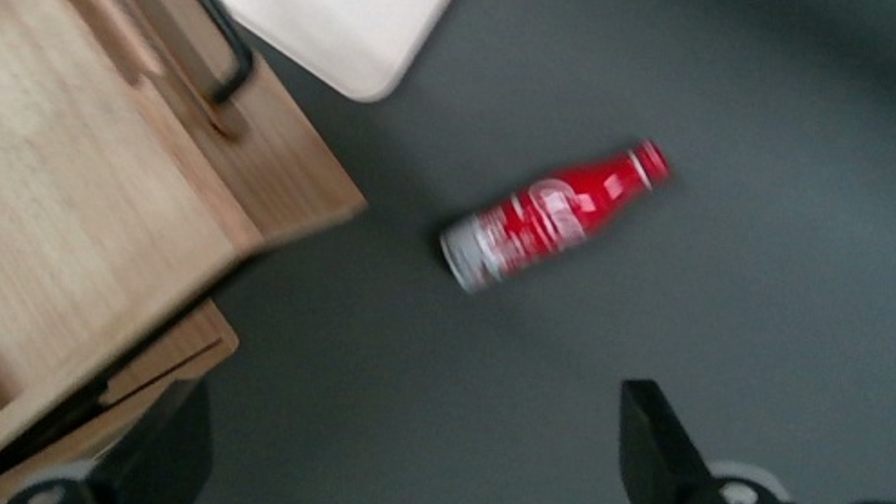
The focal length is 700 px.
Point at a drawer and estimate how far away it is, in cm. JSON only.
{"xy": [66, 180], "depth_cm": 39.2}
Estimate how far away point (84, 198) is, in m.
0.39
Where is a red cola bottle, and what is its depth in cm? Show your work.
Location: (548, 216)
Edge pixels: (450, 266), (662, 160)
Size in pixels = √((662 - 450)² + (266 - 160)²) = 237 px
Physical size ≈ 19.2 cm
Depth = focal length · physical size / size in pixels = 700 · 19.2 / 237 = 56.7 cm
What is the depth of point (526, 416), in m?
0.61
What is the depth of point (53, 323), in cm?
40.1
